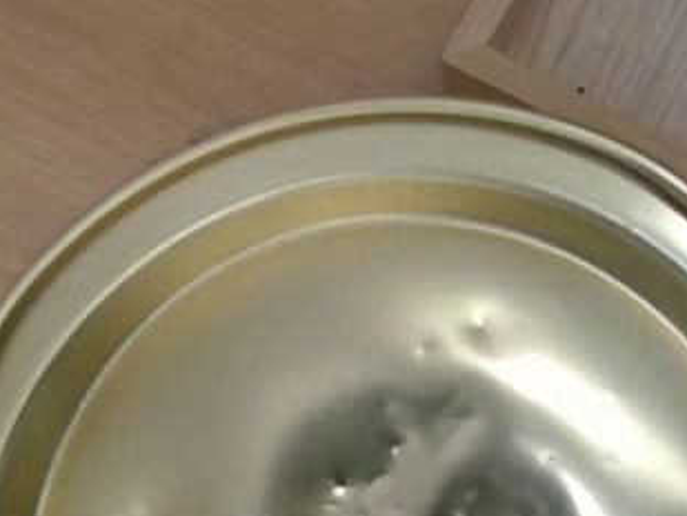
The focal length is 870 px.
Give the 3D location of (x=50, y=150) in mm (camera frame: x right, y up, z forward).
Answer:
(-77, 28, 246)

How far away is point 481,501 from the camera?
13.7cm

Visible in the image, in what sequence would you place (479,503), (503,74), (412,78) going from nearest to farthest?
(479,503), (503,74), (412,78)

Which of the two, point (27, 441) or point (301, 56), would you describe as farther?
point (301, 56)

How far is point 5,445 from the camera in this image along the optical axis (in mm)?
153

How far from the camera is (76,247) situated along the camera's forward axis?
0.156 m

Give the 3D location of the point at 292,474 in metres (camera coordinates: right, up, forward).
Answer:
(-0.008, -0.037, 0.145)

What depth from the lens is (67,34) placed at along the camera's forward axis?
9.89 inches

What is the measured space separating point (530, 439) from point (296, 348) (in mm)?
42

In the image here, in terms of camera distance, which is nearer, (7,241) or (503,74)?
(503,74)

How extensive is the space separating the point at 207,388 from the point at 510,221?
0.058 m

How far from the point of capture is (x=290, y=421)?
0.480 feet

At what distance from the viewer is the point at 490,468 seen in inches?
5.44

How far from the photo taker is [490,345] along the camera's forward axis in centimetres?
14.1

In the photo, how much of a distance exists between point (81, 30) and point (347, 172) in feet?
0.447

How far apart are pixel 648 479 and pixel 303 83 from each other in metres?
0.143

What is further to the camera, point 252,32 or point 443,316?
point 252,32

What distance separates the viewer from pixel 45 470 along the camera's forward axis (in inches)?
6.06

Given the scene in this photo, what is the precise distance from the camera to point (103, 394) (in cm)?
15.3

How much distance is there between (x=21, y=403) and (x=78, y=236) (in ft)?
0.099

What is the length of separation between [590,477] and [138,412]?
77 mm

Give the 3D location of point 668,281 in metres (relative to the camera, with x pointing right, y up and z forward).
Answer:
(0.051, -0.004, 0.131)

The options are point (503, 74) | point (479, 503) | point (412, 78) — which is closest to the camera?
point (479, 503)
